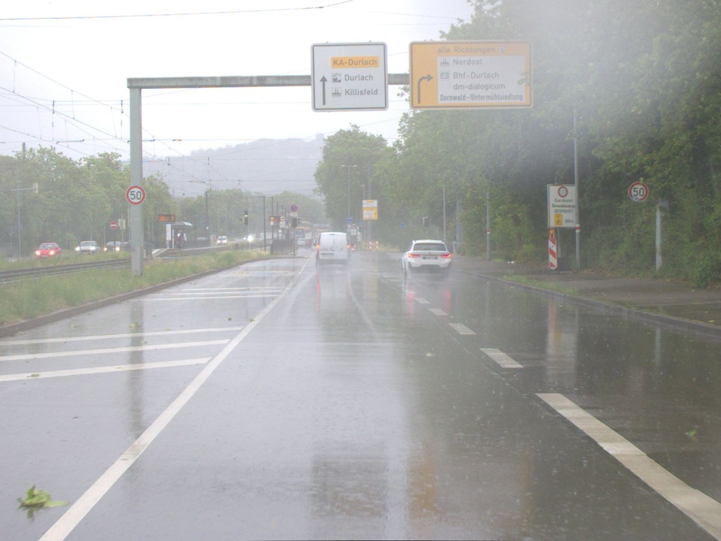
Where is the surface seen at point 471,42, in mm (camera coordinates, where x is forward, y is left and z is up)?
(45679, -3296, 6708)

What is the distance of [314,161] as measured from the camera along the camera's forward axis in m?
46.0

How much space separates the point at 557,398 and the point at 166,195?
18.1 metres

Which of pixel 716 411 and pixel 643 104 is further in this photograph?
pixel 716 411

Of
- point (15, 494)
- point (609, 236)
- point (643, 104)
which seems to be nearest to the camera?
point (15, 494)

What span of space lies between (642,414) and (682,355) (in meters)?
2.14

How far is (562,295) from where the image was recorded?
45.9 meters

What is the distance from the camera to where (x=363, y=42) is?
45.7 metres

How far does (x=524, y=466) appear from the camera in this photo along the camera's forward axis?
46091mm

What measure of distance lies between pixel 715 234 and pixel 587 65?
5943 millimetres

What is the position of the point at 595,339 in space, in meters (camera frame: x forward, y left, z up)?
(45.68, -6.97, -2.03)

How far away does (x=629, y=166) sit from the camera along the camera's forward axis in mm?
52891

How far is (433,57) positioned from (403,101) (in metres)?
1.59

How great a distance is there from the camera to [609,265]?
55.4m

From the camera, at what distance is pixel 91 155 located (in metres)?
45.8

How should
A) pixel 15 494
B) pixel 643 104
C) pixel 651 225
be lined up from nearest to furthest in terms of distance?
pixel 15 494 < pixel 643 104 < pixel 651 225

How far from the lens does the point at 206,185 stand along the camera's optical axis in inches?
1813

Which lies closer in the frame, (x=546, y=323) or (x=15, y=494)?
(x=15, y=494)

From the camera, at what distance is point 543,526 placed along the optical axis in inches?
1809

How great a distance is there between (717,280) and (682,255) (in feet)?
19.9

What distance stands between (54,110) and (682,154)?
1875 cm

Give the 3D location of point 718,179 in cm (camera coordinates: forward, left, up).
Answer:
(4318, -1003, 253)

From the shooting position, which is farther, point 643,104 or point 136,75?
point 136,75
